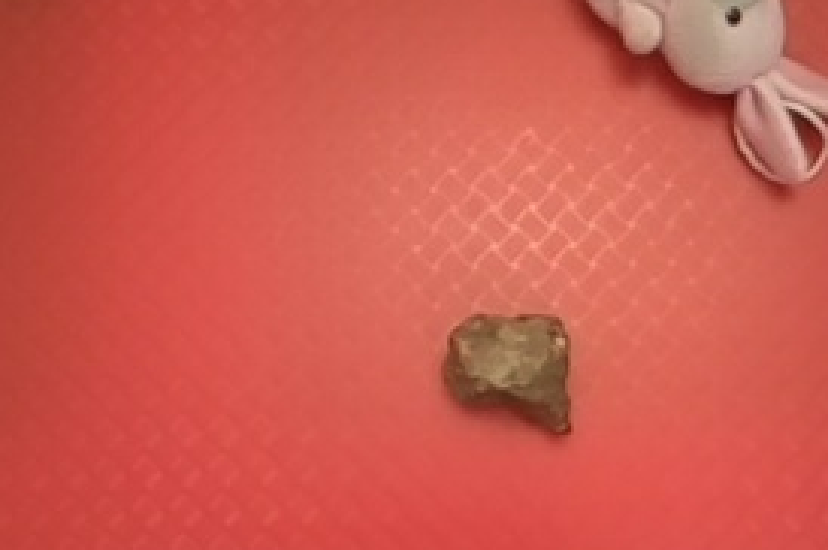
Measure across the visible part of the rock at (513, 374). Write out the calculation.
Actual span ≈ 3.7 cm
Edge pixels: (442, 374), (569, 374)
Apparent span = 569 − 442 = 127 px
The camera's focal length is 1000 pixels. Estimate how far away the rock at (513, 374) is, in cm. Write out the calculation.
Distance from the camera = focal length × actual span ÷ apparent span = 1000 × 3.7 ÷ 127 = 29.1 cm
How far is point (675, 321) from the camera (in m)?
0.30
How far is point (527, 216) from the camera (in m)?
0.30
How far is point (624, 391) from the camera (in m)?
0.30
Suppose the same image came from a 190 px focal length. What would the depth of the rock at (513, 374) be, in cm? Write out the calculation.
Distance from the camera = focal length × actual span ÷ apparent span = 190 × 3.7 ÷ 127 = 5.5 cm
